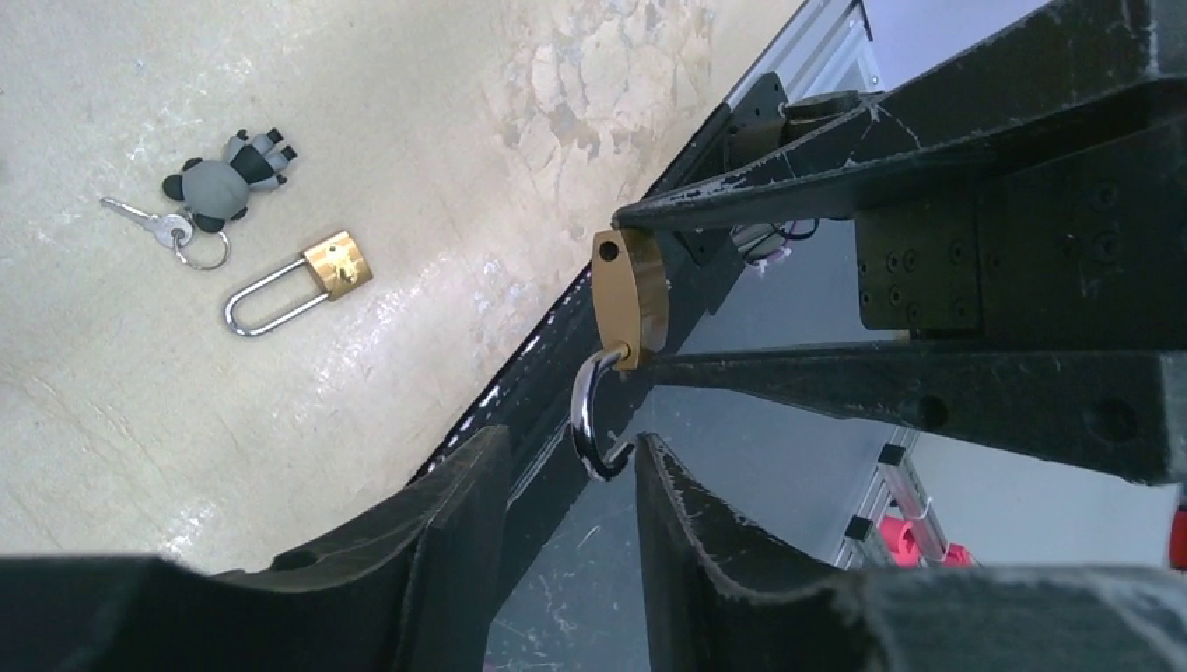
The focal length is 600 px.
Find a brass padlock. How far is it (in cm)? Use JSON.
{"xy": [335, 262], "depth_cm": 31.5}
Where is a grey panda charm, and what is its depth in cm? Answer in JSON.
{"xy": [212, 185], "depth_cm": 27.3}
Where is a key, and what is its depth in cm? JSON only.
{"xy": [158, 224], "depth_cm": 27.0}
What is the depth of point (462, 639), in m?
0.094
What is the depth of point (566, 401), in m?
0.431
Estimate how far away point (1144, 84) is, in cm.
9.5
